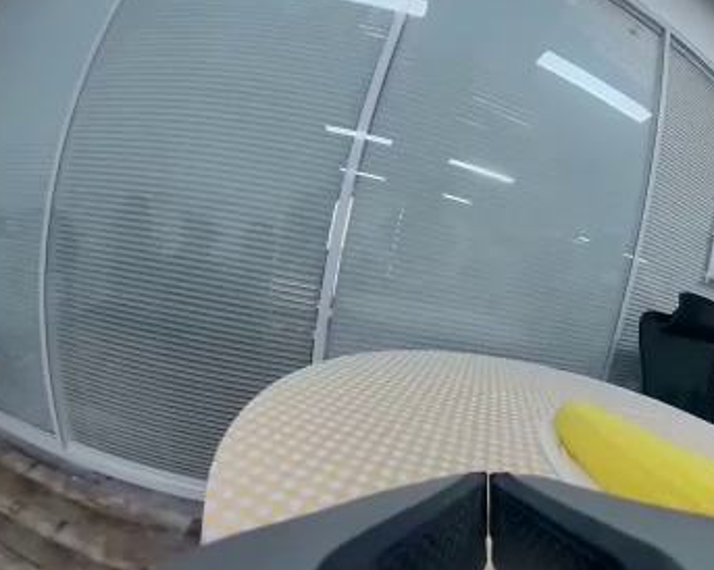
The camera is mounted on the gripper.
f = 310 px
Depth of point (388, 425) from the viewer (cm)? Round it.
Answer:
40 cm
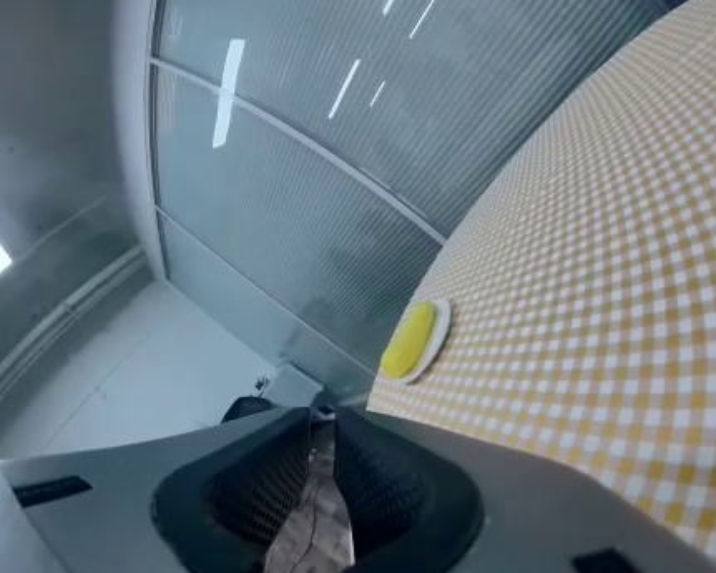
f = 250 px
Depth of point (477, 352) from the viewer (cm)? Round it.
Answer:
30 cm
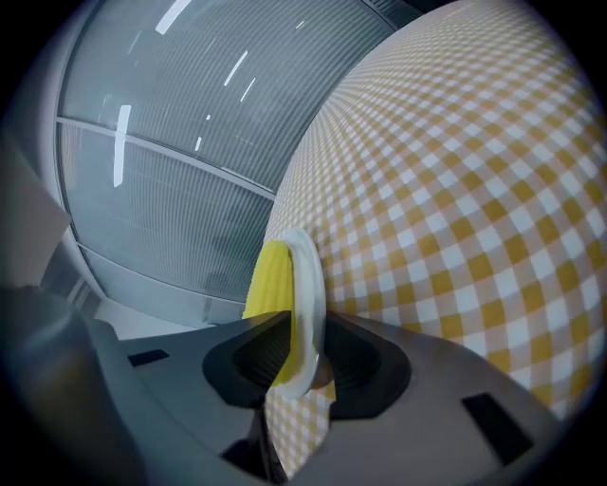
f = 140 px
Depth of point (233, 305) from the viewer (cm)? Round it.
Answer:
124 cm
